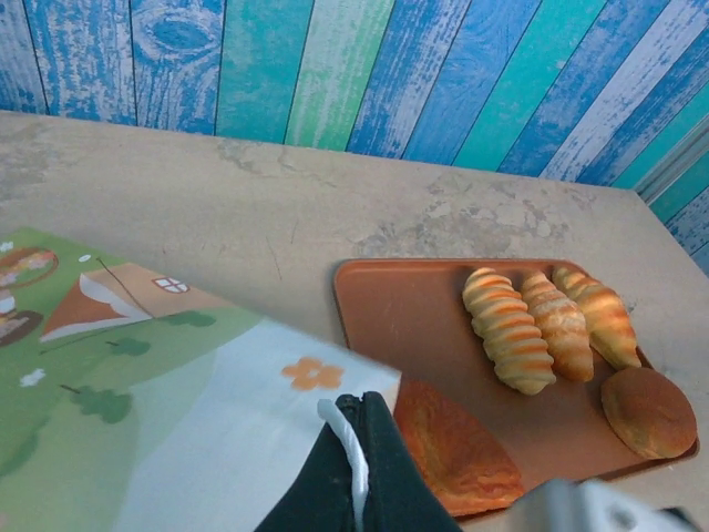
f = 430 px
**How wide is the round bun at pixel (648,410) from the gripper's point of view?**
Around 3.3 inches

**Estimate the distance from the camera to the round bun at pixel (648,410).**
Around 16.9 inches

